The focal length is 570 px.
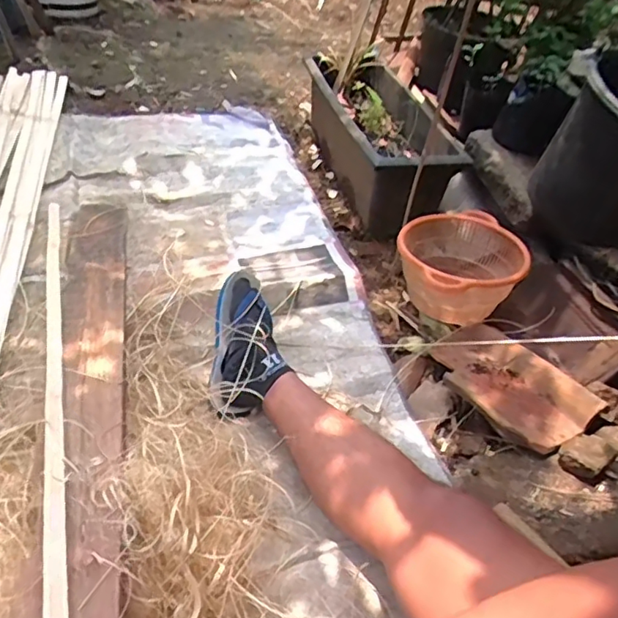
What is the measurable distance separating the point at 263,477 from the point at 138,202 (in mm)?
810

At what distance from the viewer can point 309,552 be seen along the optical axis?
2.384 feet

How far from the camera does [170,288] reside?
1115mm

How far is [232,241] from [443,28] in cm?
76.3

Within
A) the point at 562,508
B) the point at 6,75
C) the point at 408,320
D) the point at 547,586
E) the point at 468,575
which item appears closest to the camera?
the point at 547,586

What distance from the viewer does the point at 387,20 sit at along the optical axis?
2378mm

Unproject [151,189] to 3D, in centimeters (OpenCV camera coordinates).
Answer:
(-38.4, -29.1, 138.0)

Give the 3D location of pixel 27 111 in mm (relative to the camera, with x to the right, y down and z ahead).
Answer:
(-733, -514, 1477)

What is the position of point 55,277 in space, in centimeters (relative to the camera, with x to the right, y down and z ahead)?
(-45.3, -5.6, 101.3)

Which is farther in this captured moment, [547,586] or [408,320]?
[408,320]

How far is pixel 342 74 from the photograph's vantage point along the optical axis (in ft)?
4.977

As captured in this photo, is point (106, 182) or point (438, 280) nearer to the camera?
point (438, 280)

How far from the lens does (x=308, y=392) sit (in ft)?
2.863

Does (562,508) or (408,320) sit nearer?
(562,508)

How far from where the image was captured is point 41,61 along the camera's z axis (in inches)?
64.58

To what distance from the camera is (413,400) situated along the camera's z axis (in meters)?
0.976

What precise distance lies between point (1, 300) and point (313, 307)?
1.929 feet

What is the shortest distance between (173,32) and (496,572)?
2.052 m

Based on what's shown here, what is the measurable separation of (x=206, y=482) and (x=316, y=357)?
357mm

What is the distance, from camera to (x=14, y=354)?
977 mm

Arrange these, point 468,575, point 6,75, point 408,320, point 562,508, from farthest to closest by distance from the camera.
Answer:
point 6,75, point 408,320, point 562,508, point 468,575

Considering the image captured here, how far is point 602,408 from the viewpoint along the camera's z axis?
2.970ft

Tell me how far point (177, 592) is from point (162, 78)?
4.990 feet
